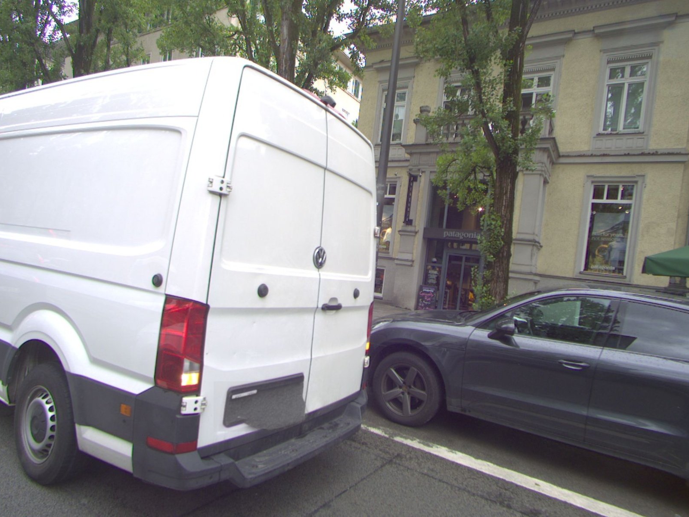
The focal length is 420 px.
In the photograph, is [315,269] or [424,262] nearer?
[315,269]

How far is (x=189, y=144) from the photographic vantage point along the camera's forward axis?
7.17 feet

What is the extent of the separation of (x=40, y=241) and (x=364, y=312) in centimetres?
222

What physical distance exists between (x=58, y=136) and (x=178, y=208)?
1428 mm

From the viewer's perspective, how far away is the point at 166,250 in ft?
6.96

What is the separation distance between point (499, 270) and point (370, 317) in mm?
6007

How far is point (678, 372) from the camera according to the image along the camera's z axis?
128 inches

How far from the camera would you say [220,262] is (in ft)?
6.94

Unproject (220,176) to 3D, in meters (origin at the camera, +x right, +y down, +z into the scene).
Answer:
(-0.62, -0.39, 2.13)

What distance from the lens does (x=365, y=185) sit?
3231 mm

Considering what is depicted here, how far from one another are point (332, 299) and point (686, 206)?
14079 millimetres

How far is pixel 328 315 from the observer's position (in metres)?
2.86

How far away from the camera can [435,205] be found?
54.0ft

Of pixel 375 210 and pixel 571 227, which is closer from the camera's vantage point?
pixel 375 210

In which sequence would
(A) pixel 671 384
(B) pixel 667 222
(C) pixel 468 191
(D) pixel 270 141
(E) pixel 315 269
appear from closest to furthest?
(D) pixel 270 141 → (E) pixel 315 269 → (A) pixel 671 384 → (C) pixel 468 191 → (B) pixel 667 222

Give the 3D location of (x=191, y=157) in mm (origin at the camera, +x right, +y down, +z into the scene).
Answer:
(-776, -494, 2178)

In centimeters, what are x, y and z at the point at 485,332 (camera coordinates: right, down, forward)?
(135, 69, 404)

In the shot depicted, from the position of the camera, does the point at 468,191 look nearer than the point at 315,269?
No

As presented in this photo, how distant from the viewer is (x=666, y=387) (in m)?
3.23

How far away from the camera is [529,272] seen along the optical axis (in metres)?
12.8

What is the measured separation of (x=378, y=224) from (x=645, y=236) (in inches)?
510

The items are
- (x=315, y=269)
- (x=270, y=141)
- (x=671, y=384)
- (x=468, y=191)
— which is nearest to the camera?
(x=270, y=141)

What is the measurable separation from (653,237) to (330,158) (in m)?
13.6
